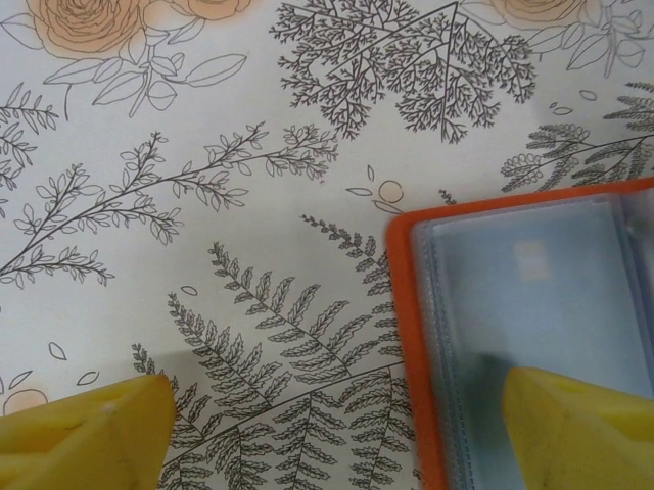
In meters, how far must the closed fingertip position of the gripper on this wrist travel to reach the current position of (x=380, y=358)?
0.03

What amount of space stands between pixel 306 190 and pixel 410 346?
0.184 ft

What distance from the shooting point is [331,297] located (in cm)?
12.0

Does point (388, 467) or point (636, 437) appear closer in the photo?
point (636, 437)

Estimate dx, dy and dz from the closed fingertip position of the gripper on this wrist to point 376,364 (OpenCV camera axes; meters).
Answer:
(0.012, 0.001, 0.024)

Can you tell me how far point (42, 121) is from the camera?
125 millimetres

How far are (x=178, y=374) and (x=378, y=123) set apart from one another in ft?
0.32

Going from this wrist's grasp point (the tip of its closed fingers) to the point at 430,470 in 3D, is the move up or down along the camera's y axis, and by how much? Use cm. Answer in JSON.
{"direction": "down", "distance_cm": 2.9}

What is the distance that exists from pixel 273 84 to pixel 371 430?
11.0cm

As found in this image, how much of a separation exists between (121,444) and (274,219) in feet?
0.23

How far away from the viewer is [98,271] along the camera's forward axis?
0.12 m

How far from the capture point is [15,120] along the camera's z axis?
12.4 cm

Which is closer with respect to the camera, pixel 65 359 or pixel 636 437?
pixel 636 437

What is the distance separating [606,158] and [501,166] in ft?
0.11

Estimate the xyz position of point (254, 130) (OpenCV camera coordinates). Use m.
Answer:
(-0.024, -0.036, 0.125)

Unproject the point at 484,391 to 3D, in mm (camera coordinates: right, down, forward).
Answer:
(42, 39, 107)

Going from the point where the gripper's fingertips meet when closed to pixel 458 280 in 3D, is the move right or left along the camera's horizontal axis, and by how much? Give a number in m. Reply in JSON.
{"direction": "right", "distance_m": 0.034}

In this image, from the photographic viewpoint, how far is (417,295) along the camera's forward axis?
11.5 cm

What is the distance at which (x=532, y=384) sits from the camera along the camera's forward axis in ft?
0.27

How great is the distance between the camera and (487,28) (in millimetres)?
129

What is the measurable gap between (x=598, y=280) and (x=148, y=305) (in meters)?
0.13

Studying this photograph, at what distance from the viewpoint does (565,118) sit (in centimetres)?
12.7

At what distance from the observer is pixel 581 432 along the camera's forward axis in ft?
0.22

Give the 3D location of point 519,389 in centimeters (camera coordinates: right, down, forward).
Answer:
(4.2, 3.2, 8.7)
